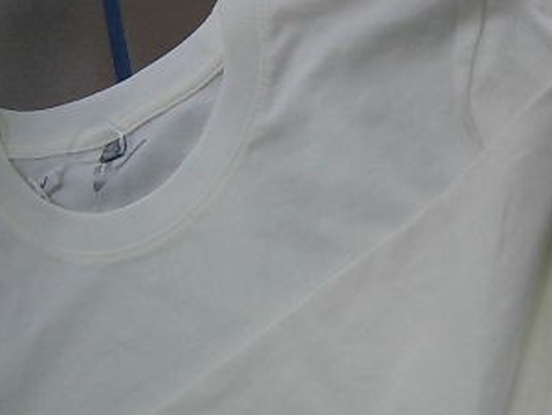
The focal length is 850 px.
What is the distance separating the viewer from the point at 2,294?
0.478 m

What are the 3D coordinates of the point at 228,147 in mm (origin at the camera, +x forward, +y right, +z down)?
(402, -22, -28)

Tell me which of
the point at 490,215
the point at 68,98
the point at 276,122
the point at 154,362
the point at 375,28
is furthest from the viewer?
the point at 68,98

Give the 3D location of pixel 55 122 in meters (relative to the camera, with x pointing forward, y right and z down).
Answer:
(0.467, -0.114, -0.045)

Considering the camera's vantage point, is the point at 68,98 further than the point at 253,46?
Yes

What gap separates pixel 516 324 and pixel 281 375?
0.366ft

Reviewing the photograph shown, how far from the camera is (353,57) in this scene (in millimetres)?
369

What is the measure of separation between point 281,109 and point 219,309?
9.6 cm

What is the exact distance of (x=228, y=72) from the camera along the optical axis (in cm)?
40.5

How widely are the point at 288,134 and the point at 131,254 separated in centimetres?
10.5

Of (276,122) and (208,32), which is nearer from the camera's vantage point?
(276,122)

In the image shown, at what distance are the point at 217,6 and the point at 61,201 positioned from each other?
13.3 centimetres

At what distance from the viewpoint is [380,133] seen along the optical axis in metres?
0.358

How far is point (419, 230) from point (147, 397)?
0.161 m

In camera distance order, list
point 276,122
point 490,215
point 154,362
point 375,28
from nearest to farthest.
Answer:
1. point 490,215
2. point 375,28
3. point 276,122
4. point 154,362

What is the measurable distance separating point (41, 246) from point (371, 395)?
0.208 meters

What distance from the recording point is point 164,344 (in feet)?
1.350

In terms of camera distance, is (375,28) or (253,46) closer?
(375,28)

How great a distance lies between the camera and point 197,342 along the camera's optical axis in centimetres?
40.1

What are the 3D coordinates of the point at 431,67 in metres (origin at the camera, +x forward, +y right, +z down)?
(0.347, 0.064, -0.058)

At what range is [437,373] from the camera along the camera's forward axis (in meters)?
0.331

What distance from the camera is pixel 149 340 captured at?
16.41 inches

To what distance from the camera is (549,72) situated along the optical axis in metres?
0.318
